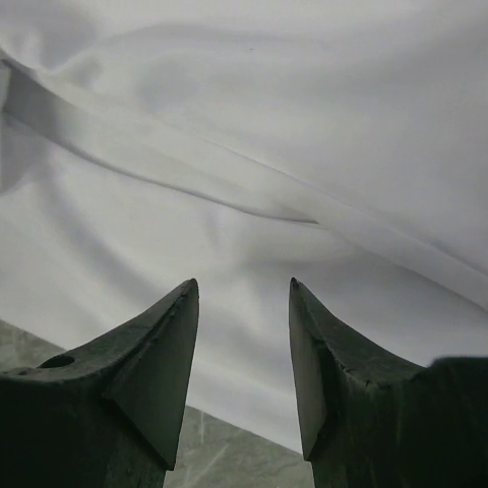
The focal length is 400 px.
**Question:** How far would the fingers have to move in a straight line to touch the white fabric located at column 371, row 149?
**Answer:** ~3.1 in.

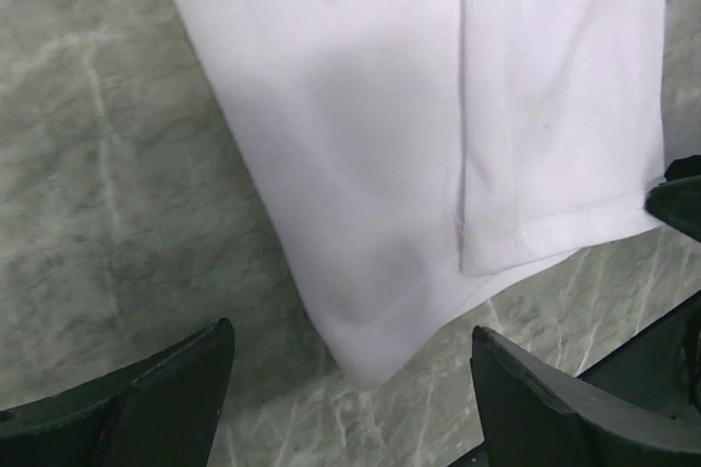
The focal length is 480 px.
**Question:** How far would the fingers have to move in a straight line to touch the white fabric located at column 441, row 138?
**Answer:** ~3.2 in.

